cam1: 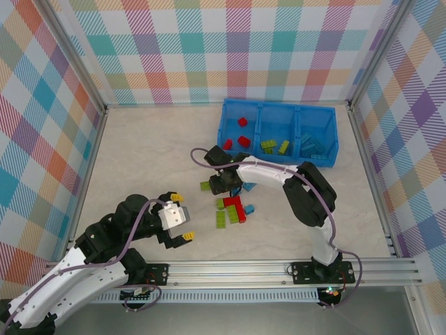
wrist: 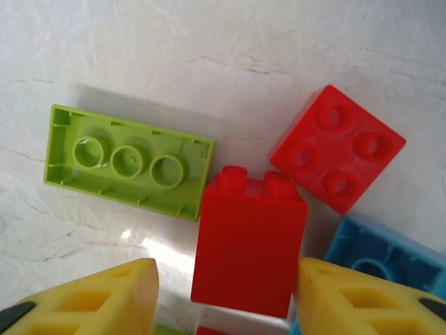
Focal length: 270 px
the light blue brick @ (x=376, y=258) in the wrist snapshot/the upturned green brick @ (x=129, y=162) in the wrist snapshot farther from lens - the upturned green brick
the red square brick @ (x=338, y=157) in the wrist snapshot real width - 32 millimeters
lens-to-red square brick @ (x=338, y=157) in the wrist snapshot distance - 88 millimeters
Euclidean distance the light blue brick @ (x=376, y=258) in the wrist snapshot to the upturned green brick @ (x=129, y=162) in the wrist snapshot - 97 millimeters
